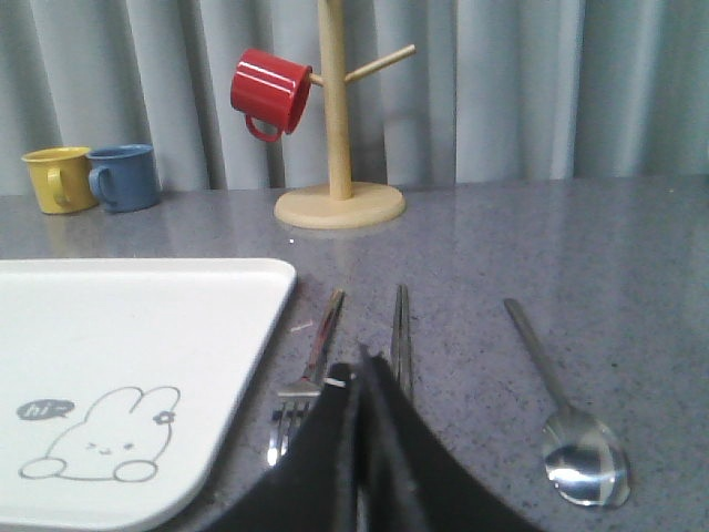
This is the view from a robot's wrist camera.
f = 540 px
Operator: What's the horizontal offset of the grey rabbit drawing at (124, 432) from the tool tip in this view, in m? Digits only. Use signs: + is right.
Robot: -0.119
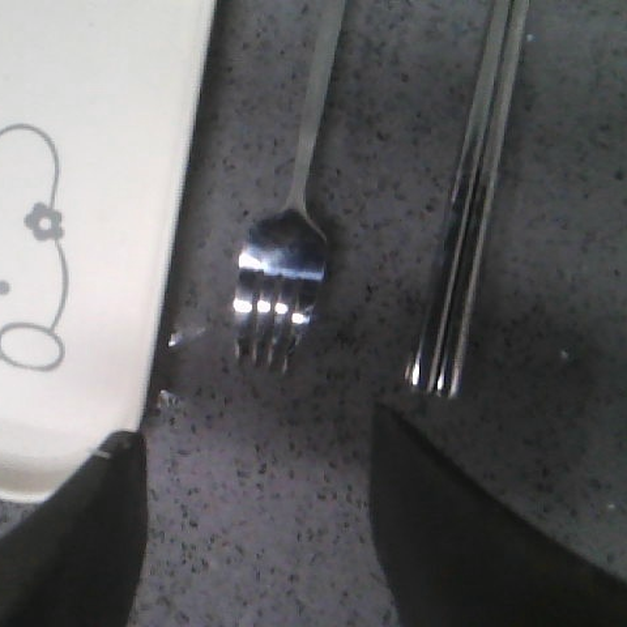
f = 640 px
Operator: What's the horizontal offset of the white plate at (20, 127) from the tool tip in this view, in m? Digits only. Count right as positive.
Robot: -0.072
